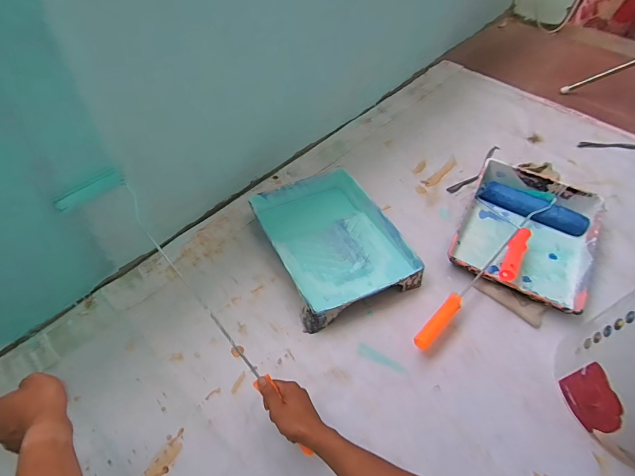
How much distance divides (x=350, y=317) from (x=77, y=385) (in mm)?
527

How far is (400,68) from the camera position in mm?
1222

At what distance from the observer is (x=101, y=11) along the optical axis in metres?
0.490

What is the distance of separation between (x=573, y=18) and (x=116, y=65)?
179.4cm

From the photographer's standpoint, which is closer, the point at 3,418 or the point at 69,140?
the point at 3,418

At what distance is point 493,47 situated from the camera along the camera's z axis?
1.468m

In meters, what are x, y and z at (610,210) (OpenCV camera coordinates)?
(0.728, -0.068, 1.003)

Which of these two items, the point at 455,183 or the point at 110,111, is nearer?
the point at 110,111

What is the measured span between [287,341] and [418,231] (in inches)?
16.54

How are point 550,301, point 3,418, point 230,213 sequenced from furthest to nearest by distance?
point 230,213, point 550,301, point 3,418

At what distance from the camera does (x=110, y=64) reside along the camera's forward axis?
523mm

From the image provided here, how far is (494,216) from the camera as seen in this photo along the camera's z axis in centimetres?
92.1

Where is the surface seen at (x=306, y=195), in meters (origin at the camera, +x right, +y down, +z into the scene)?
(-0.030, -0.104, 0.897)

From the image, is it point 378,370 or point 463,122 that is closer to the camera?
point 378,370

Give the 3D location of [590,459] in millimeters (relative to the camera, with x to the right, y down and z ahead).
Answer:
(444, 366, 653)

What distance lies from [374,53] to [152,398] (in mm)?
1047

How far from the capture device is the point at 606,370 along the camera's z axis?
0.622 meters

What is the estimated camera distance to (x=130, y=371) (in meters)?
0.645

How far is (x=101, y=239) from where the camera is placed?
2.172 feet

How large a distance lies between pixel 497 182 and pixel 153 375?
0.911 meters

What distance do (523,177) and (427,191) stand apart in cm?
22.6

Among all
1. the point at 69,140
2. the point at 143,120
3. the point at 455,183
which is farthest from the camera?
the point at 455,183

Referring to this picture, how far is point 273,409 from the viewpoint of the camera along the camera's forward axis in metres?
0.548
